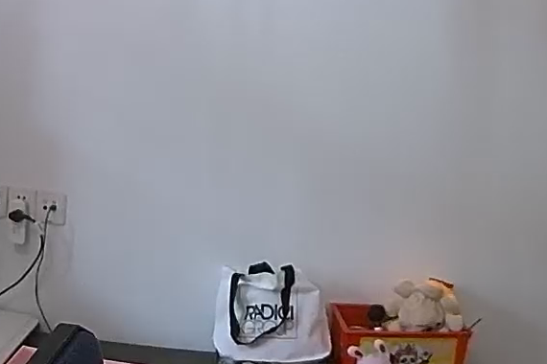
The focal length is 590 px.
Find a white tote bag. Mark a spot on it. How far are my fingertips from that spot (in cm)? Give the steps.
Where the fingertips would meet: pixel (350, 325), depth ≈ 12.9 cm
White tote bag: pixel (271, 316), depth ≈ 142.5 cm
Forward = object depth - fingertip depth = 142.5 - 12.9 = 129.6 cm
Right of the fingertips ≈ -18.6 cm
Down from the fingertips ≈ 34.5 cm
Distance = sqrt(forward^2 + right^2 + down^2) = sqrt(129.6^2 + (-18.6)^2 + 34.5^2) = 135.4 cm
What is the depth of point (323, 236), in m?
1.590
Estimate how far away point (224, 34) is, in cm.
150.2
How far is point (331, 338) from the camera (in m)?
1.498
